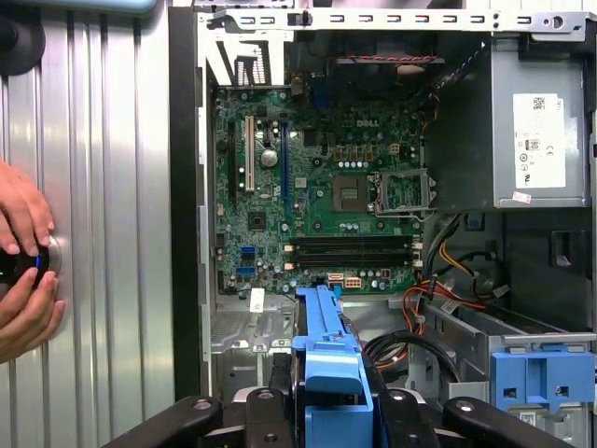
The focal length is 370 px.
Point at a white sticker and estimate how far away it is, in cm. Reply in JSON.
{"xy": [539, 130], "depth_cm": 30.2}
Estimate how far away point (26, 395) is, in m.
0.444
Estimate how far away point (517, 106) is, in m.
0.301
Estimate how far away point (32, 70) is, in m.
0.439
